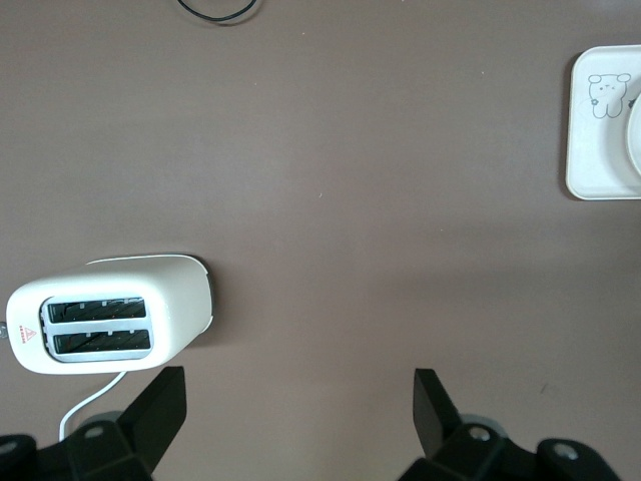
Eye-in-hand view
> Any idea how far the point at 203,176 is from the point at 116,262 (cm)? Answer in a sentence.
The distance of the point at 203,176 from the point at 116,262 is about 19.1 cm.
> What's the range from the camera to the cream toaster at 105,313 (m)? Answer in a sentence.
In this image, the depth of the cream toaster at 105,313 is roughly 0.508 m.
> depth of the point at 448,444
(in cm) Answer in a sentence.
From where the picture was taken, the point at 448,444 is about 10.4 cm away.
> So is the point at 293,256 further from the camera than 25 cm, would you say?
yes
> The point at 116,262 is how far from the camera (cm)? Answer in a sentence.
The camera sees the point at 116,262 at a depth of 60.6 cm.
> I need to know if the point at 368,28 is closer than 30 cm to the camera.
no
